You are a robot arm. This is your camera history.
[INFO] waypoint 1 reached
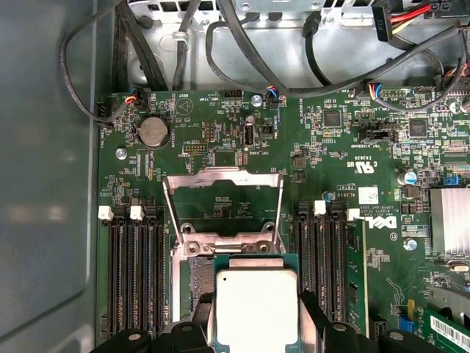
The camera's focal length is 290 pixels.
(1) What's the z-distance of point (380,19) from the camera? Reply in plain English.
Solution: The camera sees point (380,19) at a depth of 16.4 centimetres.
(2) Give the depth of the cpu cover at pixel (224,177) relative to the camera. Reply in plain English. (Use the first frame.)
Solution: The cpu cover at pixel (224,177) is at a depth of 19.7 centimetres.
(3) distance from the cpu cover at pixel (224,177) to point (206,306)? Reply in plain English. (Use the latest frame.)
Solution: The estimated distance from point (206,306) to the cpu cover at pixel (224,177) is 8.9 centimetres.
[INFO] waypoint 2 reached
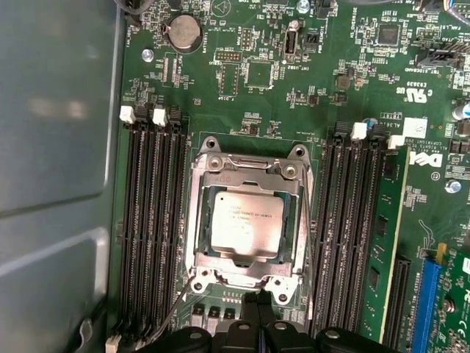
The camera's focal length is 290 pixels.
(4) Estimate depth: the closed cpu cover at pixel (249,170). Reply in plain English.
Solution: The closed cpu cover at pixel (249,170) is at a depth of 17.7 centimetres.
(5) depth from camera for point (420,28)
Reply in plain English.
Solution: In this image, the depth of point (420,28) is roughly 16.9 centimetres.
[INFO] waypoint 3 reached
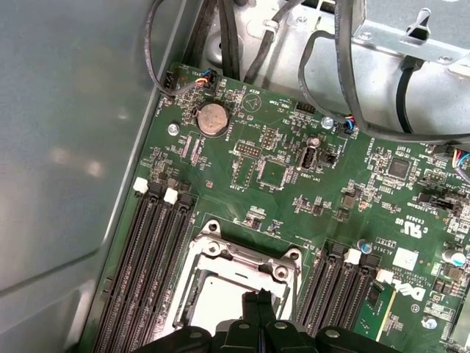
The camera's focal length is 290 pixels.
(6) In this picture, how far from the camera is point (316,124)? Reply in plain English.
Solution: Point (316,124) sits 18.7 centimetres from the camera.
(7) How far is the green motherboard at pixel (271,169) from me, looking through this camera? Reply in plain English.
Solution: Looking through the camera, the green motherboard at pixel (271,169) is about 18.9 centimetres away.
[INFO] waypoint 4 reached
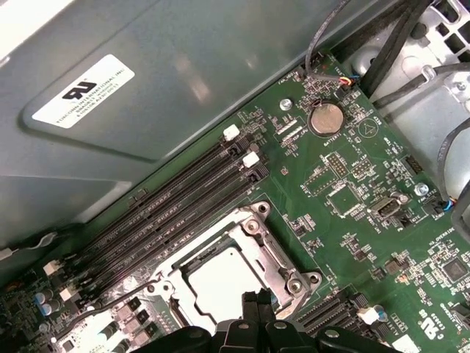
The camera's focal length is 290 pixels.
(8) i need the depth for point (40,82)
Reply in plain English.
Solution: Point (40,82) lies at roughly 7.3 centimetres from the camera.
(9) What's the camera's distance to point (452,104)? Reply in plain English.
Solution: From the lens, point (452,104) is about 19.4 centimetres away.
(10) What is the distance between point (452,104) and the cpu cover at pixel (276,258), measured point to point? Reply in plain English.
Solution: The estimated distance from the cpu cover at pixel (276,258) to point (452,104) is 15.7 centimetres.
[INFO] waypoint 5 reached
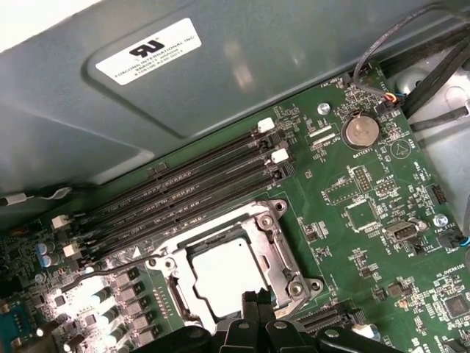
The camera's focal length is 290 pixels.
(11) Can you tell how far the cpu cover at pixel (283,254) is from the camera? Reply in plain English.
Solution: Seen from the camera, the cpu cover at pixel (283,254) lies at a depth of 18.3 centimetres.
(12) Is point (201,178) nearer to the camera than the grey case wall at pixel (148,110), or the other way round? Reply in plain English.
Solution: Between point (201,178) and the grey case wall at pixel (148,110), the nearer to the camera turns out to be the grey case wall at pixel (148,110).
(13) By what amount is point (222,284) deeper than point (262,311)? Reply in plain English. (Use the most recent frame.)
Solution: With point (262,311) set to zero depth, point (222,284) sits at 6.5 centimetres.
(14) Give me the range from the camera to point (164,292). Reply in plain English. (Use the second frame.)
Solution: The camera sees point (164,292) at a depth of 19.5 centimetres.
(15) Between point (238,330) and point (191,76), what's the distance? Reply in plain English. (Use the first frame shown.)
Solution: The distance of point (238,330) from point (191,76) is about 17.4 centimetres.
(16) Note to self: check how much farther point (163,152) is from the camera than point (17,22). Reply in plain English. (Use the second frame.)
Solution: Behind point (17,22), at a greater camera distance, sits point (163,152), by 7.4 centimetres.
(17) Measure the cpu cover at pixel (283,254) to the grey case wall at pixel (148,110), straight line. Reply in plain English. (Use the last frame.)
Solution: The distance of the cpu cover at pixel (283,254) from the grey case wall at pixel (148,110) is about 11.8 centimetres.
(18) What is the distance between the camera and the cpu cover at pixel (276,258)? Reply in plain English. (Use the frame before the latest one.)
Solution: Measured from the camera, the cpu cover at pixel (276,258) is 18.4 centimetres away.
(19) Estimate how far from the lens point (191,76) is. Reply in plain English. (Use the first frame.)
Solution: The distance between the lens and point (191,76) is 21.9 centimetres.
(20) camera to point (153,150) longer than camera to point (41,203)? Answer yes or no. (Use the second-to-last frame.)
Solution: Yes.
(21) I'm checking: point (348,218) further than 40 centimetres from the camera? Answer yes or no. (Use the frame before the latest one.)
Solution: No.
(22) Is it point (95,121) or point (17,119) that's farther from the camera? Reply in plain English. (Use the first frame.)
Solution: Of the pair point (95,121) and point (17,119), the one farther out is point (95,121).
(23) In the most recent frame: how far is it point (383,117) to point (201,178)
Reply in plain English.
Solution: distance from point (383,117) to point (201,178) is roughly 12.4 centimetres
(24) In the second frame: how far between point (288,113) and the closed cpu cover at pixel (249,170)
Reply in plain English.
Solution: In the real scene, point (288,113) and the closed cpu cover at pixel (249,170) are separated by 4.3 centimetres, point to point.
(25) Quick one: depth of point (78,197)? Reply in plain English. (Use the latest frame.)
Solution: Point (78,197) has a depth from the camera of 20.5 centimetres.
